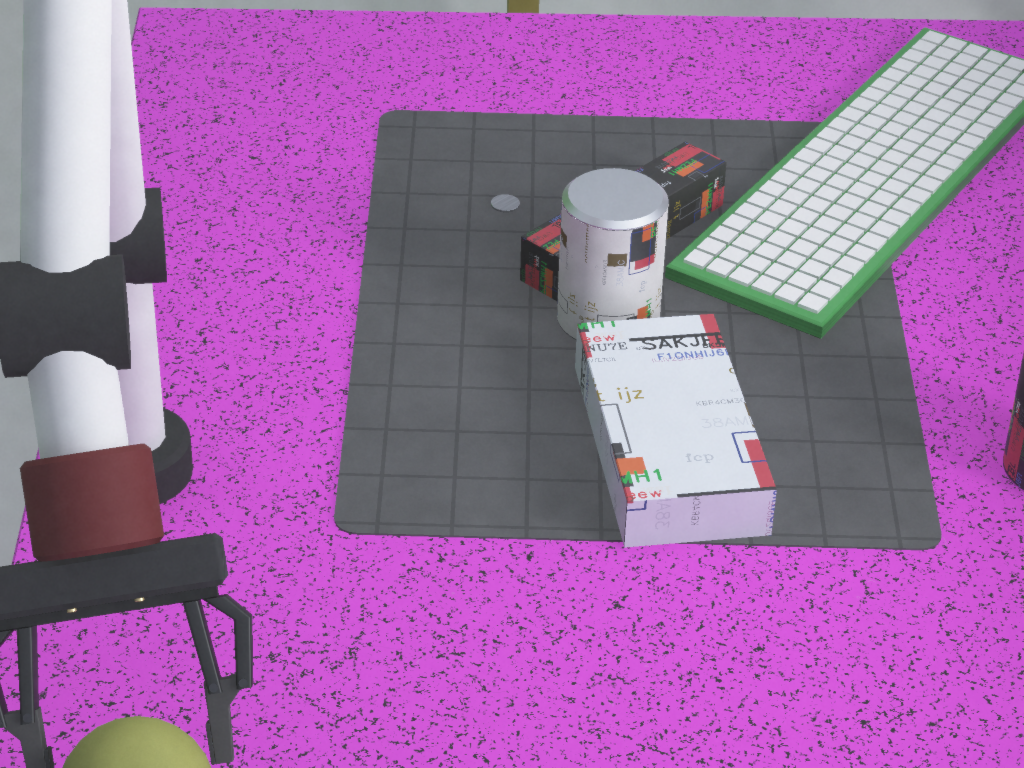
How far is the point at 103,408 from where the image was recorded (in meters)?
1.195

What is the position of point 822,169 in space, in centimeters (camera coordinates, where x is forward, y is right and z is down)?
(185.7, 24.2, -16.7)

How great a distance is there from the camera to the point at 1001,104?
194.3 cm

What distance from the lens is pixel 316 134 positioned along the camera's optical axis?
191.5 cm

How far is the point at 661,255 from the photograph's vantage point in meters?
1.668

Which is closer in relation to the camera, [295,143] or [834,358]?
[834,358]

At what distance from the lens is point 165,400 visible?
1642mm

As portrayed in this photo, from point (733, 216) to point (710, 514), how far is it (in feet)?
1.154

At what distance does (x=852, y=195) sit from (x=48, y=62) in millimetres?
796

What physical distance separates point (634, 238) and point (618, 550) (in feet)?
0.760

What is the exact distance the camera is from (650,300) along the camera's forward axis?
1.680 metres

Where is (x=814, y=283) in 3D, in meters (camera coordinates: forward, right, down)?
(1.741, 0.221, -0.073)

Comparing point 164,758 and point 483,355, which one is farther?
point 483,355

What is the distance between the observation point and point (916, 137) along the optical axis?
1.897 meters

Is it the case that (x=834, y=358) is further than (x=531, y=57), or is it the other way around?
(x=531, y=57)

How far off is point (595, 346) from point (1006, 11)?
2327 millimetres

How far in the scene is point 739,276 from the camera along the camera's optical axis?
1.742 meters
